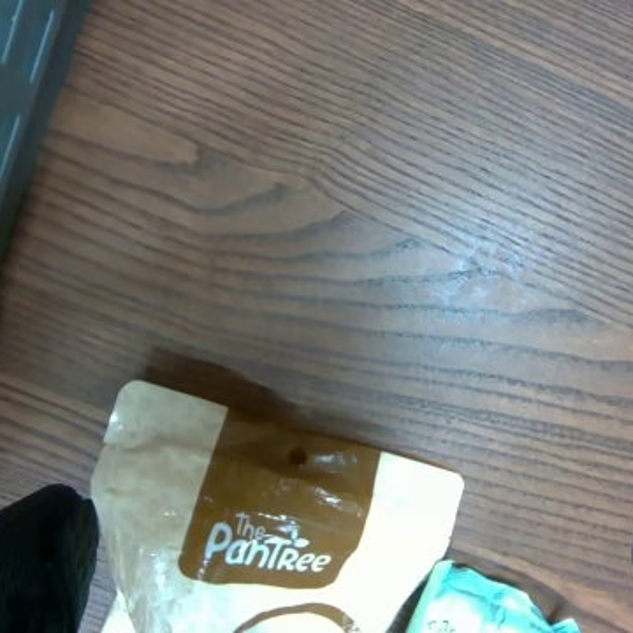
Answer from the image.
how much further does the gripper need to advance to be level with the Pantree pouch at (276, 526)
9.7cm
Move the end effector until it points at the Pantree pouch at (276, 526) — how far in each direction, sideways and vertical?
Left: 3.2cm and down: 10.3cm
